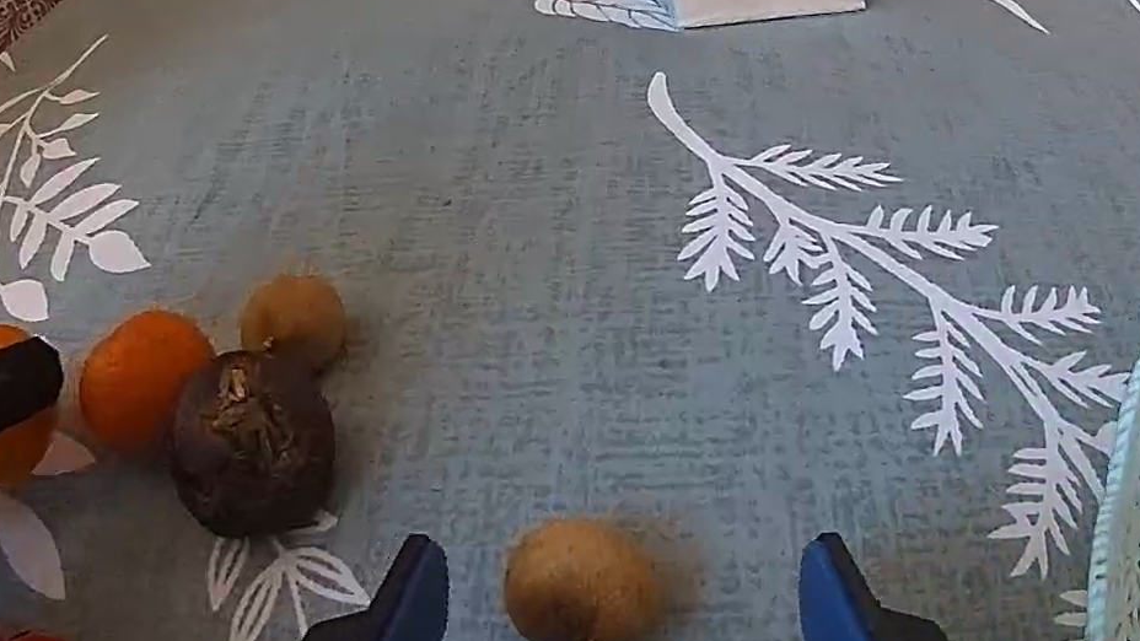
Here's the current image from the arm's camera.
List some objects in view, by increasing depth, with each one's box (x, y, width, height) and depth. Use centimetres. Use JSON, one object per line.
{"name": "dark brown beetroot", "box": [171, 348, 164, 190], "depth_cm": 14.5}
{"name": "orange fruit", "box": [77, 308, 138, 146], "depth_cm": 15.2}
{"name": "brown potato", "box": [240, 274, 106, 99], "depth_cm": 17.5}

